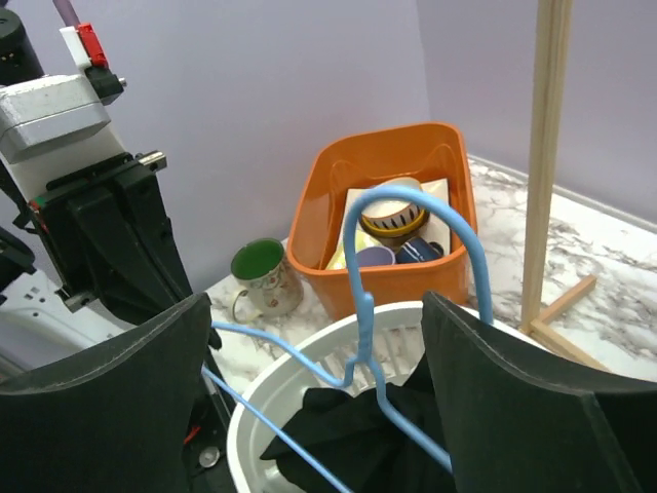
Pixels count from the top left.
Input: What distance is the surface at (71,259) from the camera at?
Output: 23.5 cm
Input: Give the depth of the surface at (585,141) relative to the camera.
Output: 70.6 cm
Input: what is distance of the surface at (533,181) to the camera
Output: 40.9 cm
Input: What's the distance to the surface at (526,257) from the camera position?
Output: 48.3 cm
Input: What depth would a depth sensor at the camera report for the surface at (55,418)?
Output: 6.7 cm
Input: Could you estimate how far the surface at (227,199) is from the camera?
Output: 82.4 cm
